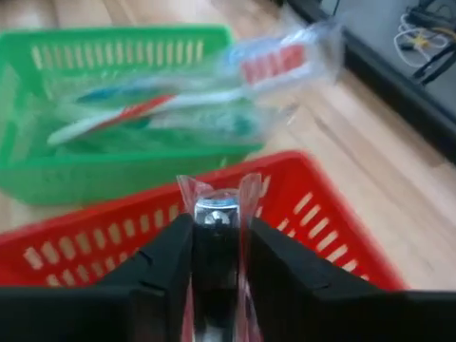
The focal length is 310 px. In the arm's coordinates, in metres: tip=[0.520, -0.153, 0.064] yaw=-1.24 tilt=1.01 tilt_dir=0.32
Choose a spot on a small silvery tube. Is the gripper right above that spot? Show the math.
Small silvery tube: at (217, 217)
Spot straight below the gripper: (222, 225)
Offset right in the image ≈ -0.002 m
Offset up in the image ≈ -0.003 m
Image right, in the arm's axes = (cos(yaw), sin(yaw)) = (cos(-1.24), sin(-1.24)) = (0.325, -0.946)
Image up, in the arm's axes = (-sin(yaw), cos(yaw)) = (0.946, 0.325)
Move = offset right × image right + offset up × image up = -0.002 × (0.325, -0.946) + (-0.003) × (0.946, 0.325) = (-0.003, 0.001) m
Target = tip + move = (0.520, -0.153) + (-0.003, 0.001) = (0.517, -0.152) m
Length of the move = √((-0.003)² + 0.001²) = 0.003 m
Lined up (within 0.02 m)? 0.003 < 0.02, so yes
